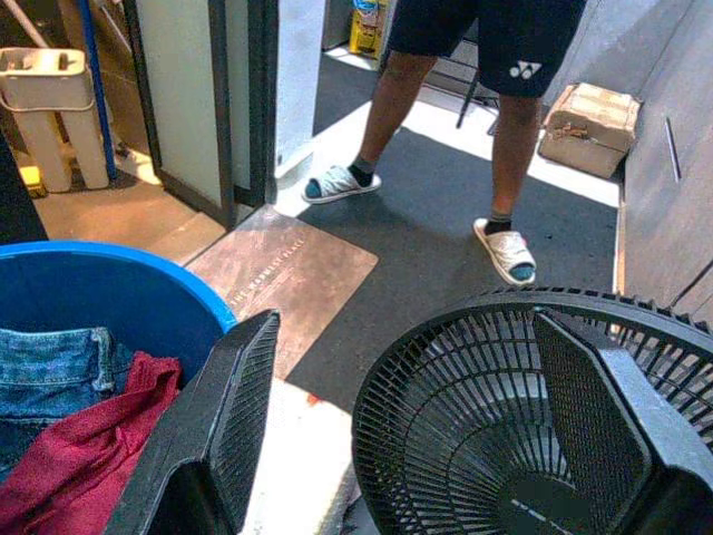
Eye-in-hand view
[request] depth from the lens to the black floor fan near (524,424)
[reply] Around 319 mm.
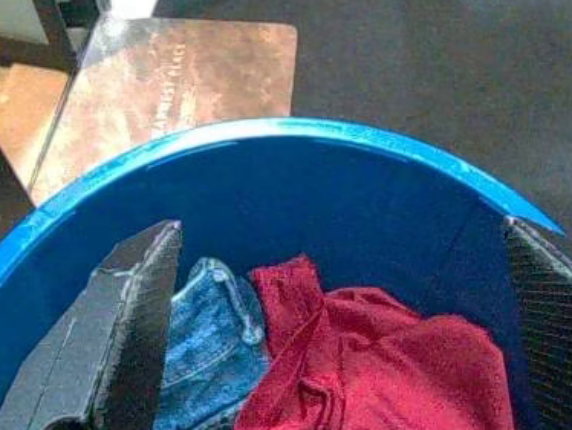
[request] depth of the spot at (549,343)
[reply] Around 96 mm.
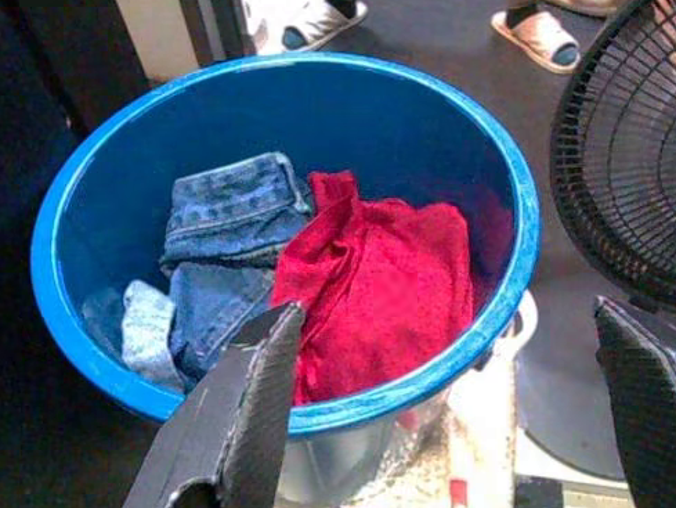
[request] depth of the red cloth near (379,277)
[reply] Around 467 mm.
